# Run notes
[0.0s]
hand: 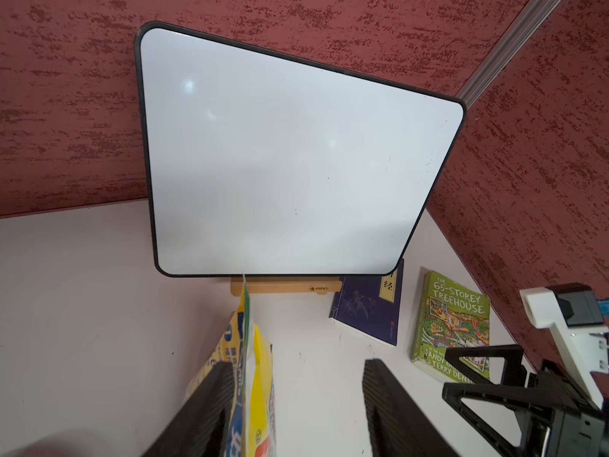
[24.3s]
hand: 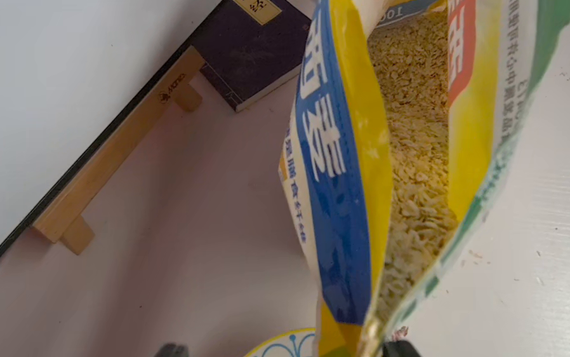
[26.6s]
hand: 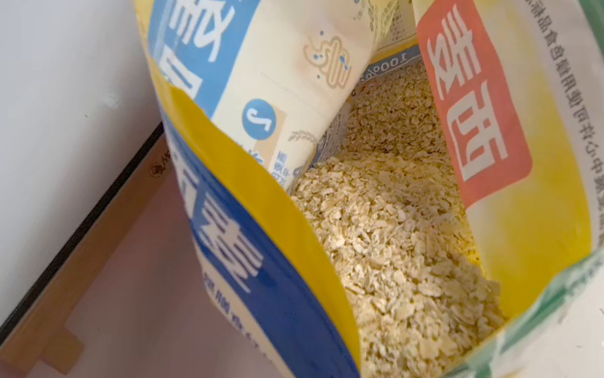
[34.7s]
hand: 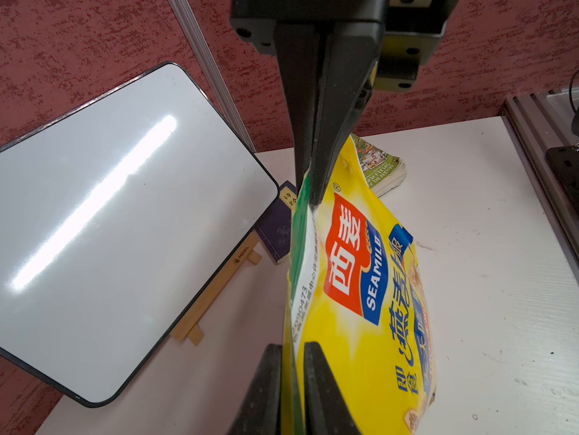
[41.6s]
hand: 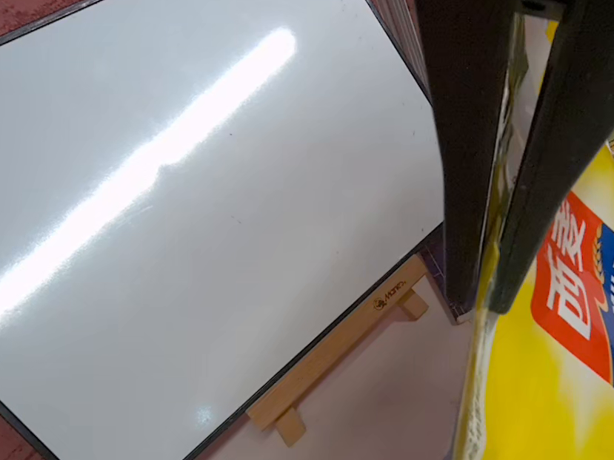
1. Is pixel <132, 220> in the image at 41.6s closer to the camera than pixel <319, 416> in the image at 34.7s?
No
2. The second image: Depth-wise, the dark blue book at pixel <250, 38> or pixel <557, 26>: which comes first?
Pixel <557, 26>
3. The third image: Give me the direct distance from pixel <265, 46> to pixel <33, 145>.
23.6cm
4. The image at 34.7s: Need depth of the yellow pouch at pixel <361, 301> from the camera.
14.9cm
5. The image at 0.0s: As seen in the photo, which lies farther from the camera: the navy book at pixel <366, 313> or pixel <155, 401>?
The navy book at pixel <366, 313>
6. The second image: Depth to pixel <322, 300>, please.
10.5cm
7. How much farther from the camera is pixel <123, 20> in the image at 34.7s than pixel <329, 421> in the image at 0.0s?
12.3cm
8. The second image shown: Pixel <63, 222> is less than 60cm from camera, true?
Yes
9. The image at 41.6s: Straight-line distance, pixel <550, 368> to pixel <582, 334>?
2.3cm
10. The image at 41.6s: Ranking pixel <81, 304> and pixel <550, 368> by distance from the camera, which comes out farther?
Pixel <81, 304>
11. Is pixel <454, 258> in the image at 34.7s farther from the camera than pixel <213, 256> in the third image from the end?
Yes
